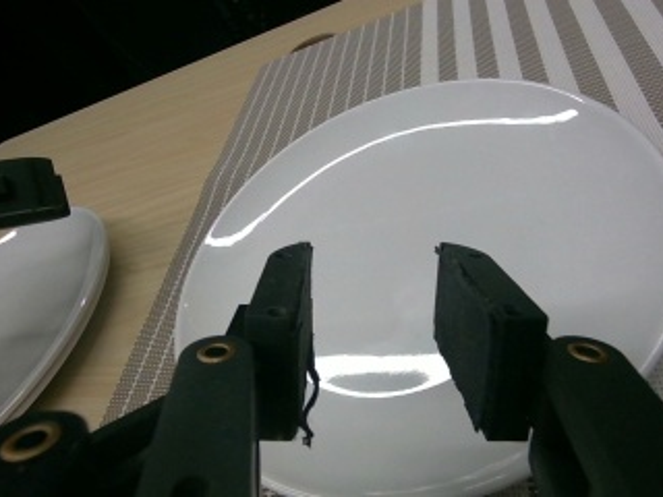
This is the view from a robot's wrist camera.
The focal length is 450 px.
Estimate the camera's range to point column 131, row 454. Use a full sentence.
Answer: From the viewpoint of this photo, point column 131, row 454 is 6.6 cm away.
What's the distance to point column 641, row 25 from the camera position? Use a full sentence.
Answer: In camera coordinates, point column 641, row 25 has a depth of 23.4 cm.
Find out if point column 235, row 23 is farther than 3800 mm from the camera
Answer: no
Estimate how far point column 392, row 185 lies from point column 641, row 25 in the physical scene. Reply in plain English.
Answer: Straight-line distance, point column 641, row 25 to point column 392, row 185: 15.7 cm.
